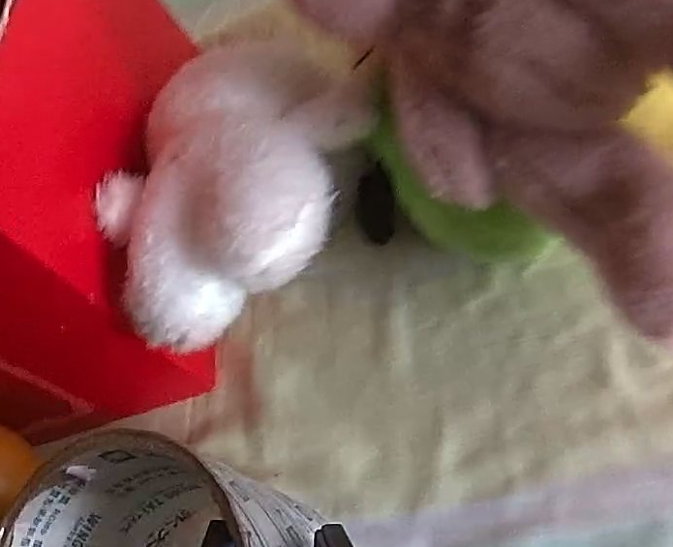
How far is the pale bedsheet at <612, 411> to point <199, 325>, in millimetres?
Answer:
Close to 116 mm.
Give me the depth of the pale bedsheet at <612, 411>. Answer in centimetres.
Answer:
It's roughly 18.7 cm from the lens.
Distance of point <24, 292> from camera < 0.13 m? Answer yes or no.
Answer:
No.
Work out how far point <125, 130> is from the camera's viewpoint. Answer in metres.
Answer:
Somewhere near 0.249 m.
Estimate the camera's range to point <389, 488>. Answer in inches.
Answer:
Estimated at 8.0 in.
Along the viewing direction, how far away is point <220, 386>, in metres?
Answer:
Looks like 0.250 m.
